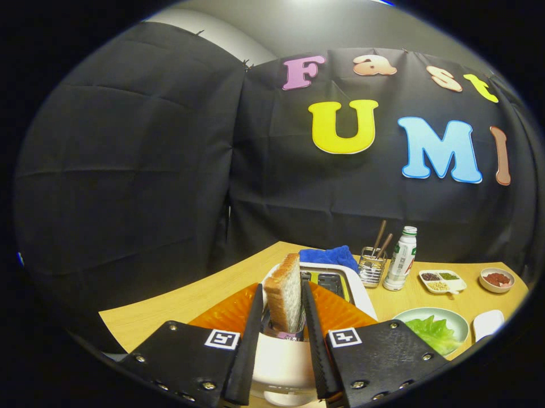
Operator: What's the camera depth reading for the wooden table at column 165, row 311, in cm? Answer in JSON.
Robot: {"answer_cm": 26.5}
Operator: Give me the depth of the spot at column 209, row 279. Answer in cm. Answer in JSON.
Robot: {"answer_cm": 42.5}
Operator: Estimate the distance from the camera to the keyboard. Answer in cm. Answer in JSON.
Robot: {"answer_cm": null}
